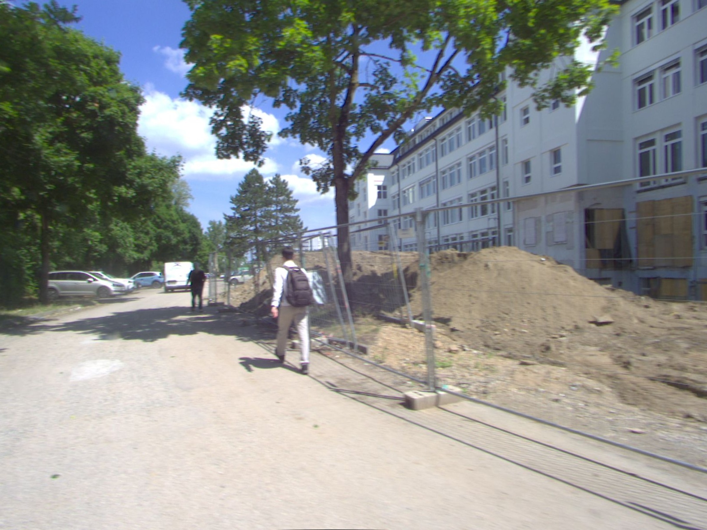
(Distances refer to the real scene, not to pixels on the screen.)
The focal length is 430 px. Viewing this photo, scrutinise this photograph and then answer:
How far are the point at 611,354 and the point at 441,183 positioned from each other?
49266 mm

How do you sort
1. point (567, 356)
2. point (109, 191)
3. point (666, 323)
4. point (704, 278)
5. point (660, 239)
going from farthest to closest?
point (660, 239) > point (704, 278) > point (109, 191) > point (666, 323) > point (567, 356)

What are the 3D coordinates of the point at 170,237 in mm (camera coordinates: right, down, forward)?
(-22636, -3250, 52536)

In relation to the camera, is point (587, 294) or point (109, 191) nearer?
point (587, 294)

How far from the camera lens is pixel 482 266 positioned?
1144 centimetres

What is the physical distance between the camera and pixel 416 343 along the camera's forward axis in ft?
25.0

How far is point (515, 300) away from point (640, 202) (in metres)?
23.5

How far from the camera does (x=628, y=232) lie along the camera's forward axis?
29123 mm

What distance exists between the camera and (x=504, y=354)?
277 inches

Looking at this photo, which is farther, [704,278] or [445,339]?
[704,278]

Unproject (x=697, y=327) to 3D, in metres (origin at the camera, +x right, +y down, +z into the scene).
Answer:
(7.48, 1.32, 9.86)

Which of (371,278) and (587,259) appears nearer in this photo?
(371,278)

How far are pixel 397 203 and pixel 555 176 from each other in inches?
1610

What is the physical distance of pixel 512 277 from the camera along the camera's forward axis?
10.7 m

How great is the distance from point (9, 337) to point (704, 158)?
31.6 meters

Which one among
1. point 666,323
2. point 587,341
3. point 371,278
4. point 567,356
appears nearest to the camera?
point 567,356

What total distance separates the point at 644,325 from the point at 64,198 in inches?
781

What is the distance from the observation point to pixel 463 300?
10.6 m

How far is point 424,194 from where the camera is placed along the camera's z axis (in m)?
59.5

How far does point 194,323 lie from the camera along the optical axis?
434 inches

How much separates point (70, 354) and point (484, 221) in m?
42.5

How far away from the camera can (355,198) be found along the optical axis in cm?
1372

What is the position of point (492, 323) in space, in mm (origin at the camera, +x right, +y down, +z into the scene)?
(3022, 1237, 9622)
